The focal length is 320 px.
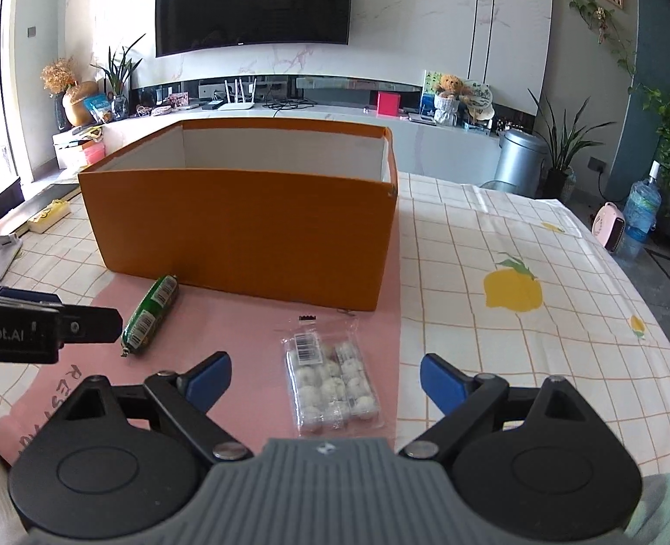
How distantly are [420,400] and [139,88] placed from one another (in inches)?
95.08

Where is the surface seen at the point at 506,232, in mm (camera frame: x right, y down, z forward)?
(240, -57, 408)

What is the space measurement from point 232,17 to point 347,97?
0.83 metres

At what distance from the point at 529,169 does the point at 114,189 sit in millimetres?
1589

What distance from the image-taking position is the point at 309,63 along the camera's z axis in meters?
1.54

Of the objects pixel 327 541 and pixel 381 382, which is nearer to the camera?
pixel 327 541

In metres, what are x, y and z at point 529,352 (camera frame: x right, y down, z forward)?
(0.168, 0.068, 0.239)

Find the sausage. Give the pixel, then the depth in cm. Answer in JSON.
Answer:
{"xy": [151, 314], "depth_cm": 22.5}

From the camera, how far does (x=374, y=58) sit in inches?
58.49

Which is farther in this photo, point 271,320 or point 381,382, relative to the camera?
point 271,320

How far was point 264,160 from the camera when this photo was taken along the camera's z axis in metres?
0.40

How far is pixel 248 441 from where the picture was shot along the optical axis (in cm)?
17.3

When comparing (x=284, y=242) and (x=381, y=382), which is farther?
(x=284, y=242)

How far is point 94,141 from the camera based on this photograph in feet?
5.03

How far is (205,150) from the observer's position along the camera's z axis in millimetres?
402

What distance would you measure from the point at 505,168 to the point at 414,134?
19.16 inches

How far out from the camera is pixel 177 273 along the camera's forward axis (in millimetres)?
270

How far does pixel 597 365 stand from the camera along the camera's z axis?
0.23 metres

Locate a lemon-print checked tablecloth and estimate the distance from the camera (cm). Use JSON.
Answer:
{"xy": [505, 290], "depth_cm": 30.4}
